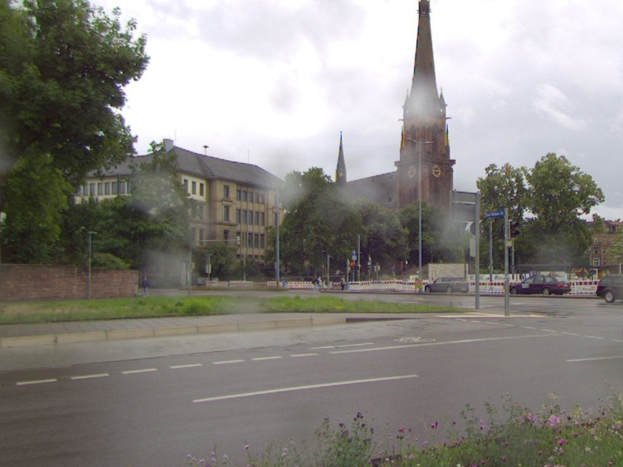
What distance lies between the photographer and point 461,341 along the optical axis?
1100 centimetres

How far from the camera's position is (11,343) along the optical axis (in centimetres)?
1301

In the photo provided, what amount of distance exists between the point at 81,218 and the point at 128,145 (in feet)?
26.5

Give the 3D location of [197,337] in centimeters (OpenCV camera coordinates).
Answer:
(-265, 238, 1464)

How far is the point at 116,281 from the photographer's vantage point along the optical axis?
50657 millimetres

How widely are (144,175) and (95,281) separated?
16001 mm

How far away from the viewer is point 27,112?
18.3 metres

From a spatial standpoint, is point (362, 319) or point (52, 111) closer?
point (362, 319)

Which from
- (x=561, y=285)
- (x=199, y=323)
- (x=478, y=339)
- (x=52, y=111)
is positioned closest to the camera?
(x=478, y=339)

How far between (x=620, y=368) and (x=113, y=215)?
186 ft

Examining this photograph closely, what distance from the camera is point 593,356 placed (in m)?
9.18

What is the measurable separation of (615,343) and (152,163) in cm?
6071

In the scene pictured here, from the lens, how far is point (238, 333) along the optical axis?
49.5 feet

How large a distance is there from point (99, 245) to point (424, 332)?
51.2 metres

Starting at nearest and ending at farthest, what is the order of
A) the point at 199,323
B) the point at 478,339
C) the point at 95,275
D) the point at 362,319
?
the point at 478,339 < the point at 199,323 < the point at 362,319 < the point at 95,275

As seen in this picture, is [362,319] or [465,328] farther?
[362,319]

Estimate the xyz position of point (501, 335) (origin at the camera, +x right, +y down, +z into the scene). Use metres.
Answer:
(3.86, 1.99, 11.92)

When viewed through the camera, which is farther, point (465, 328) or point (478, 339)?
point (465, 328)

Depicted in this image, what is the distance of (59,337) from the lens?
1347 centimetres

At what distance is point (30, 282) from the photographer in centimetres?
4099

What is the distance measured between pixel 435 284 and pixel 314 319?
35.6 m

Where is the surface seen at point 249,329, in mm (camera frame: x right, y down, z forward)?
(-1498, 2298, 15138)

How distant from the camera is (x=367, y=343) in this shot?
11353mm
